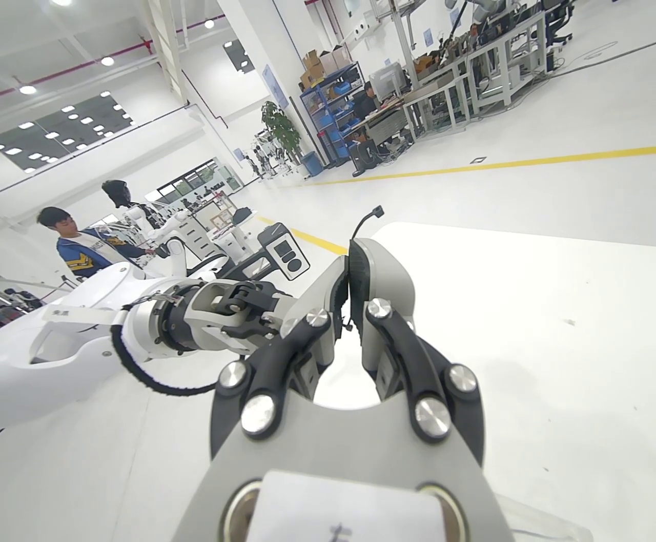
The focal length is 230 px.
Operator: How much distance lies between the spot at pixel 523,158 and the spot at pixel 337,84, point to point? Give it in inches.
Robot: 137.9 inches
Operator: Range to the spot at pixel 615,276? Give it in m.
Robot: 0.330 meters
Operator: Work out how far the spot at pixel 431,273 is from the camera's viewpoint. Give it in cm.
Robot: 50.6 centimeters
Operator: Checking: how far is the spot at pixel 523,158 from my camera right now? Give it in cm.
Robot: 202.5 centimeters
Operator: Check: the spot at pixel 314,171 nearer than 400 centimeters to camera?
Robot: nope
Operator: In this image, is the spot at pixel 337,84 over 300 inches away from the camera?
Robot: nope
